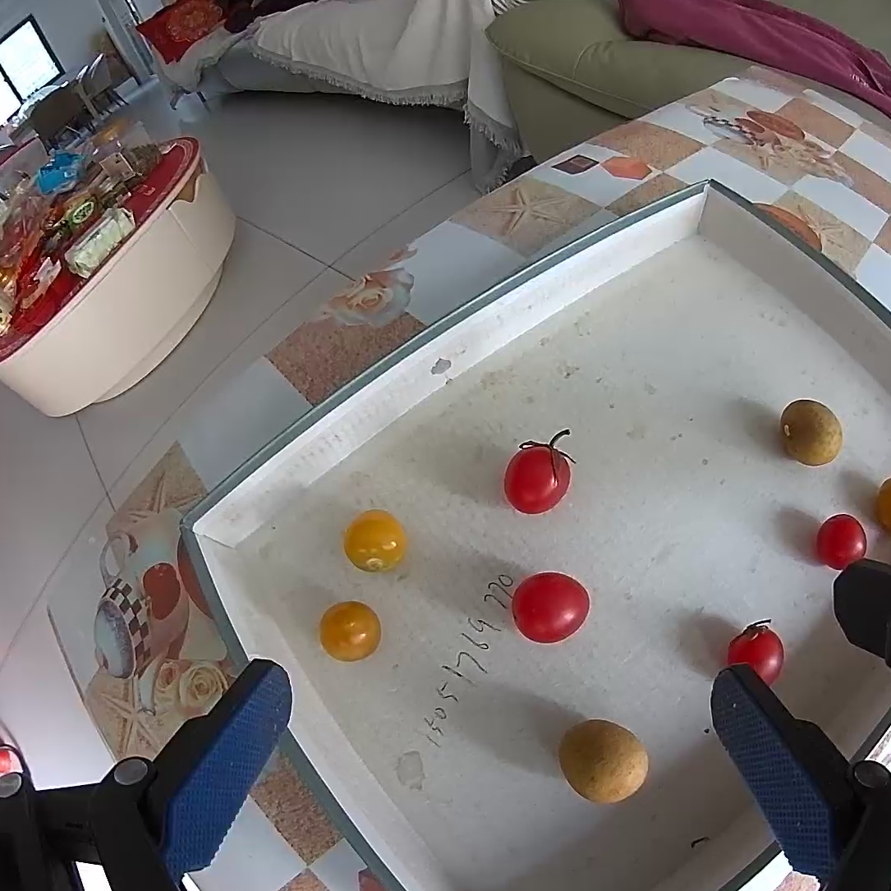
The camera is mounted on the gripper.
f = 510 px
1. Which is horizontally closer to the image's left edge, the red cherry tomato at pixel [550, 603] or the yellow tomato at pixel [372, 540]?
the yellow tomato
2. Answer false or true: the red cherry tomato at pixel [550, 603] is to the left of the yellow tomato at pixel [372, 540].
false
